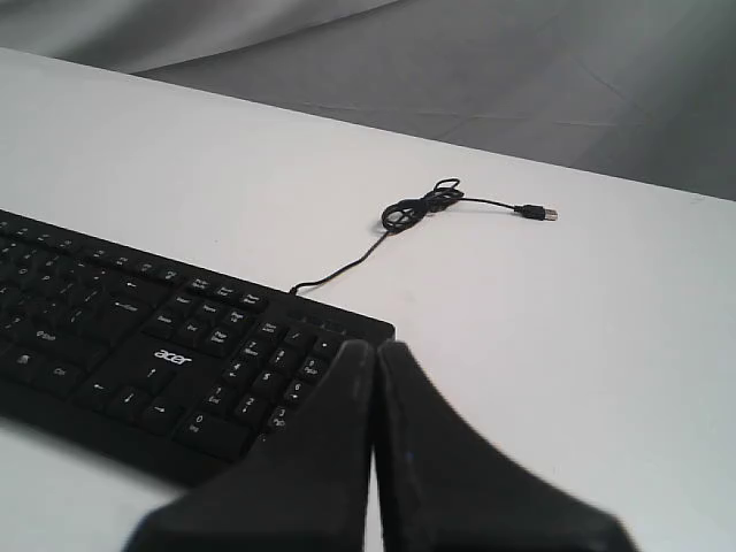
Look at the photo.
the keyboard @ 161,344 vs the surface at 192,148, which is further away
the surface at 192,148

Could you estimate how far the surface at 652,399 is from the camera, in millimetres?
364 mm

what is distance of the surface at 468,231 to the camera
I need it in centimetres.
50.9 cm

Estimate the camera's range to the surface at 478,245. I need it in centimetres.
49.3 cm

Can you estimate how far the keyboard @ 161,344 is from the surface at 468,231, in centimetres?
28.4 cm

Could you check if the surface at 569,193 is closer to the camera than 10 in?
no

